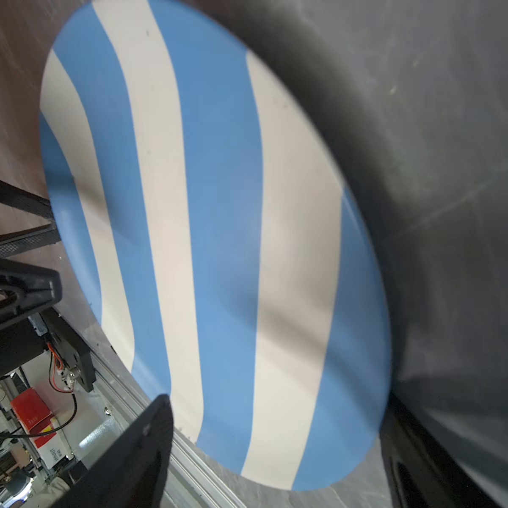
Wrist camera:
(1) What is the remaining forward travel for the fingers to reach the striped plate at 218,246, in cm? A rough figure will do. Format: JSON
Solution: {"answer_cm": 3}
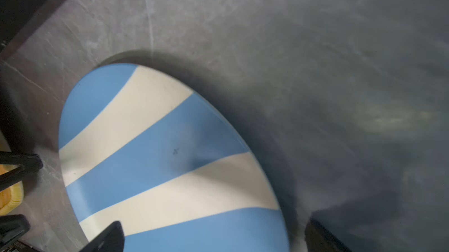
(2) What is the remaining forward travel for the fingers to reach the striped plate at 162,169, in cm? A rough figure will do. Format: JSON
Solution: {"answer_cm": 4}
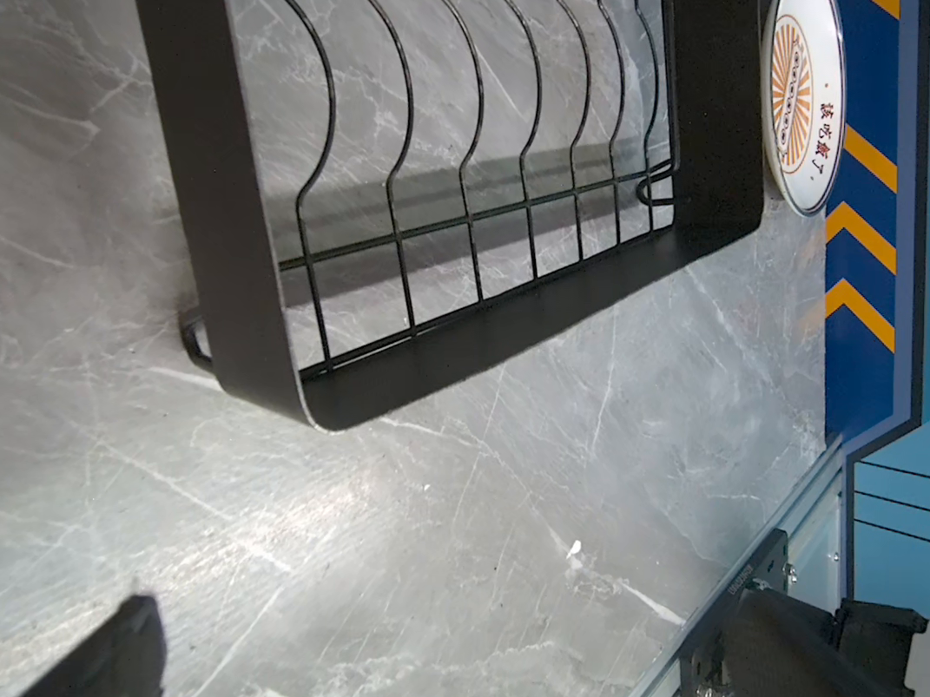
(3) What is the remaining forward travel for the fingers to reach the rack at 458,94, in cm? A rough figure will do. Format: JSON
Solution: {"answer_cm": 19}
